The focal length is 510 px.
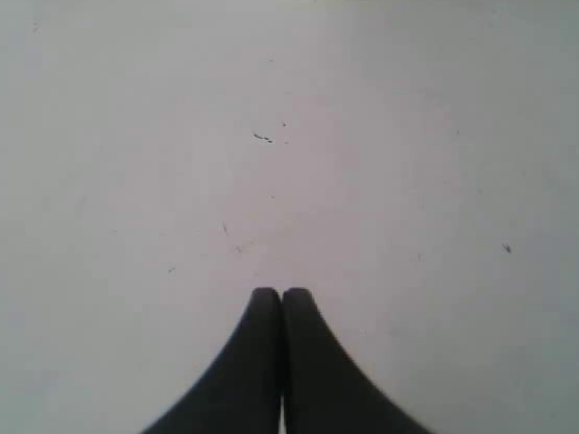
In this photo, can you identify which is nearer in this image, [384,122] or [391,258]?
[391,258]

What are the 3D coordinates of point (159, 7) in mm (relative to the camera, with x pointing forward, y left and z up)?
(420, 109, 175)

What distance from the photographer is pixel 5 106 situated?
356 mm

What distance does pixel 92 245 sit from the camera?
272mm

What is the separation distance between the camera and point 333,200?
0.27 metres

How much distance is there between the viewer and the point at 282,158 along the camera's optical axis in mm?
296

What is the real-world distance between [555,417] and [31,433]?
204 mm

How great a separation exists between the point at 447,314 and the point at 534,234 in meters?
0.06

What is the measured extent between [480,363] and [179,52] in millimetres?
290

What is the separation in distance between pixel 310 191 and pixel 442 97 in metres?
0.11

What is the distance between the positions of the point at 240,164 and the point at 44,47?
0.22 m

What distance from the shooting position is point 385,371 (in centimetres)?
21.5

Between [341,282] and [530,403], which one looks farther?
[341,282]

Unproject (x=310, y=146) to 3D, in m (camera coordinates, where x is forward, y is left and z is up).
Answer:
(0.299, -0.012, 0.041)

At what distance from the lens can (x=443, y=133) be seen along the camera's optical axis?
11.59 inches

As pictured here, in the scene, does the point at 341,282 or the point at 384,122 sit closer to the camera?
the point at 341,282

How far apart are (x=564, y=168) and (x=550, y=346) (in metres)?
0.10

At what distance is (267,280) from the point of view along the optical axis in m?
0.25

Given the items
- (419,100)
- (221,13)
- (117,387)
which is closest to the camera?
(117,387)

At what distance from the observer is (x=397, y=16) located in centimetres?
37.1

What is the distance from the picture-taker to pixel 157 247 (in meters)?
0.27

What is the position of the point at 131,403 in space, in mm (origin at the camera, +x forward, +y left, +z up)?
(218, 66, -77)

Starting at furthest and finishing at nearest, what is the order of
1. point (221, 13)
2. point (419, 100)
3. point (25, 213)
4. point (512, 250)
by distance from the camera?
1. point (221, 13)
2. point (419, 100)
3. point (25, 213)
4. point (512, 250)
